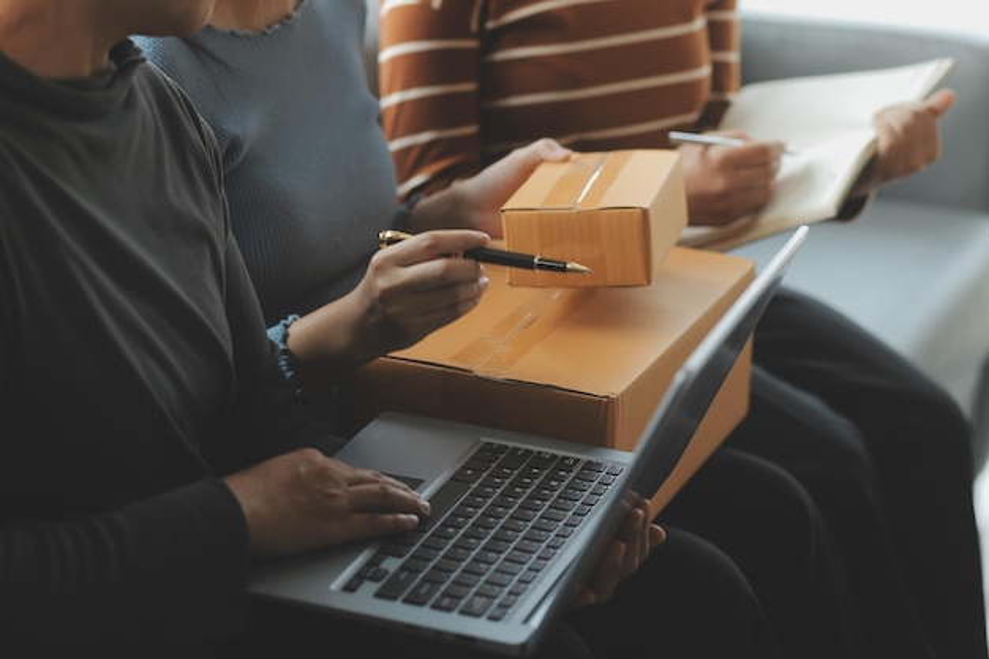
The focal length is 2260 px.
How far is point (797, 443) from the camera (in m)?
1.867
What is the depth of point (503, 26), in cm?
189.2
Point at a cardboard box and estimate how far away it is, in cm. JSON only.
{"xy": [567, 361], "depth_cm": 156.2}
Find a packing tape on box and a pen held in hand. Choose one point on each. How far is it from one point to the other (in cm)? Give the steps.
Packing tape on box: at (520, 329), depth: about 161.1 cm
Pen held in hand: at (498, 256), depth: about 148.6 cm
Difference in the image plane: about 5.0 cm
Depth difference = 161.1 - 148.6 = 12.5 cm
Straight-line distance = sqrt(difference in the image plane^2 + depth difference^2) = sqrt(5.0^2 + 12.5^2) = 13.5 cm
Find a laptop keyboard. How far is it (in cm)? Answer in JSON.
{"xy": [488, 530], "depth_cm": 140.6}
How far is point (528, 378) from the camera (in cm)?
153.1
